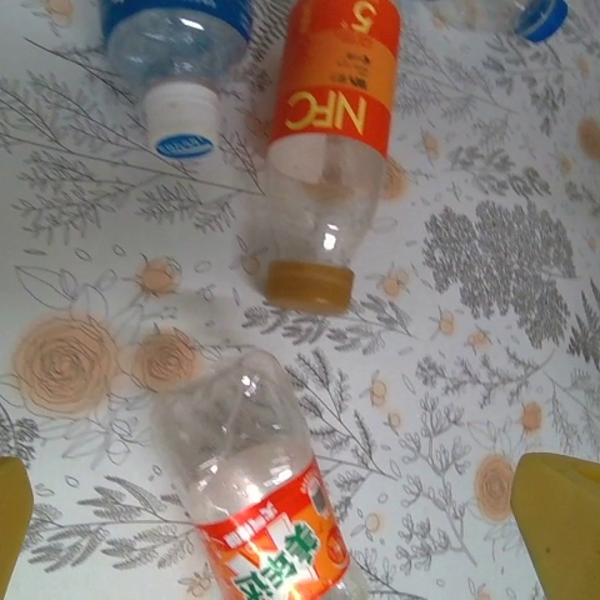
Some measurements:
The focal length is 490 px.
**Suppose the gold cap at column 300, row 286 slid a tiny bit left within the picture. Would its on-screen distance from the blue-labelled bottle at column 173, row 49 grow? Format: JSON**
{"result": "no"}

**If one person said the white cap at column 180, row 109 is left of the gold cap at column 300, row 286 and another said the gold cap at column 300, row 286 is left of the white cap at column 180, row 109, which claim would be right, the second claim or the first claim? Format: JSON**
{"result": "the first claim"}

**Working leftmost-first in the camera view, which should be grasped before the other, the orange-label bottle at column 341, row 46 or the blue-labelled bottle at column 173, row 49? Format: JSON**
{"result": "the blue-labelled bottle"}

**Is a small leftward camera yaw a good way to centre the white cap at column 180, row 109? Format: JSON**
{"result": "yes"}

